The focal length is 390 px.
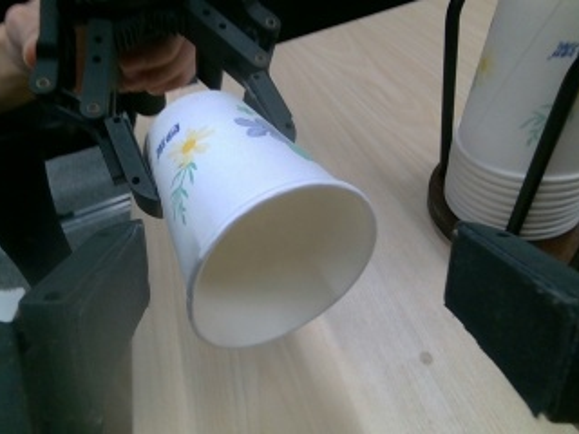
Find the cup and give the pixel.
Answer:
(259, 235)

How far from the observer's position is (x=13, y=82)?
28.6cm

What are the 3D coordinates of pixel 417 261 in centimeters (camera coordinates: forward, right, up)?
(23.5, 7.4, -2.6)

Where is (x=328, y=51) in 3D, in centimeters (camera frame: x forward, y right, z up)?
(44.2, 4.3, 18.5)

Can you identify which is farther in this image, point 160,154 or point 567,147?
point 567,147

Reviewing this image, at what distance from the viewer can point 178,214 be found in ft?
0.386

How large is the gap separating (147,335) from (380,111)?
0.259 metres

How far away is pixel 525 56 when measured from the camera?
16.5 cm

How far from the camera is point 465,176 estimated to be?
0.715ft

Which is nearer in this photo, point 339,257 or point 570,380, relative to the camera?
point 570,380

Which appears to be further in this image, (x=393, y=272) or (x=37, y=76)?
(x=393, y=272)

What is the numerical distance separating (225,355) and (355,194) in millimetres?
139

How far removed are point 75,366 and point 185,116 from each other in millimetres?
103

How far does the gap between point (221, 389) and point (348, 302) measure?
82mm

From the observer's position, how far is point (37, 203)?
0.408m

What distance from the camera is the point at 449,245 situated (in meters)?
0.240

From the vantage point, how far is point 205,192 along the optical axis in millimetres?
109

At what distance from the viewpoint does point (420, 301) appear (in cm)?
21.7
